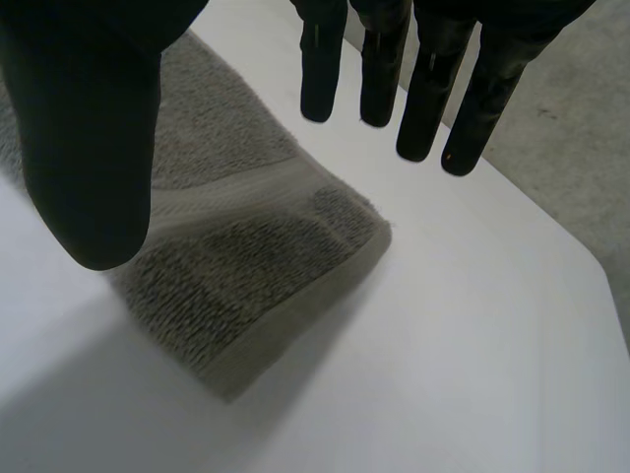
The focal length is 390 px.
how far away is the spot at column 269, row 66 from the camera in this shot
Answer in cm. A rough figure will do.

about 42 centimetres

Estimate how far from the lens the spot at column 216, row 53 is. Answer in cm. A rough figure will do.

about 37 centimetres

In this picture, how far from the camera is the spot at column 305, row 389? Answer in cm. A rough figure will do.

about 20 centimetres

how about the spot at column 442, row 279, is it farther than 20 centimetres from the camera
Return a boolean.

true

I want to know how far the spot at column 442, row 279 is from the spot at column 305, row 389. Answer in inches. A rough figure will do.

about 7 inches

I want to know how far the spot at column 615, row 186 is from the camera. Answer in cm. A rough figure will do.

about 58 centimetres

